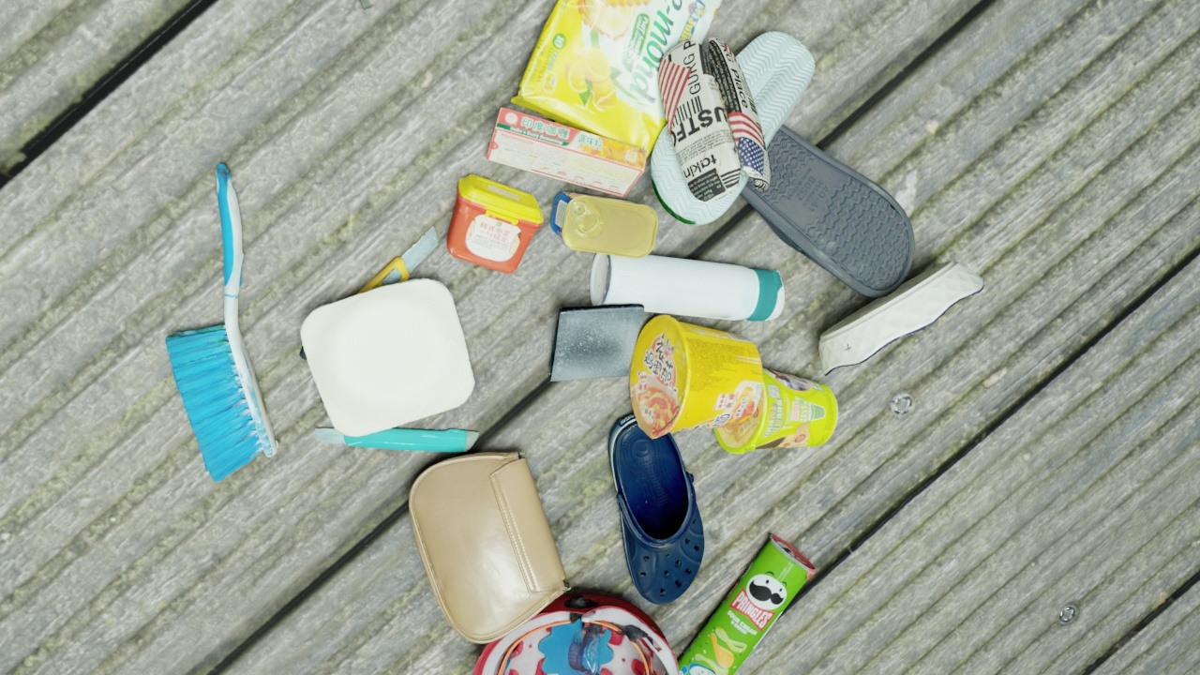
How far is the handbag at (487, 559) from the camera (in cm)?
97.6
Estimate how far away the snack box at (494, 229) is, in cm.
90.6
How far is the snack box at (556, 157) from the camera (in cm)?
89.4
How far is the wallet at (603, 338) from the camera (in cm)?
97.4
